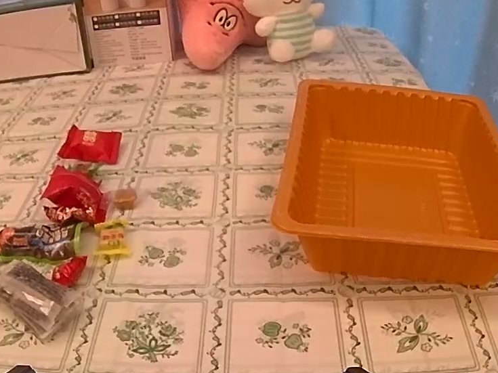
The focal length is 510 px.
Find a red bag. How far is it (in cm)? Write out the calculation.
Pixel: (89, 145)
Opposite edges: (65, 141), (119, 149)
Size in pixels = √((119 − 65)² + (149 − 141)²) = 55 px
Physical size ≈ 6.3 cm
Depth = focal length × physical size ÷ size in pixels = 510 × 6.3 ÷ 55 = 58.4 cm
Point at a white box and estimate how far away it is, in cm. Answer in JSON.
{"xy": [3, 38], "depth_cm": 74.3}
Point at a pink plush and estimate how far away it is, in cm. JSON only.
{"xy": [217, 23], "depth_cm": 72.0}
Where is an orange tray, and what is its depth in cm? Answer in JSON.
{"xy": [398, 182], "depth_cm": 48.6}
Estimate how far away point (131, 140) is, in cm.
59.4
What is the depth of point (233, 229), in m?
0.46
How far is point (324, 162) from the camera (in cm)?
52.2
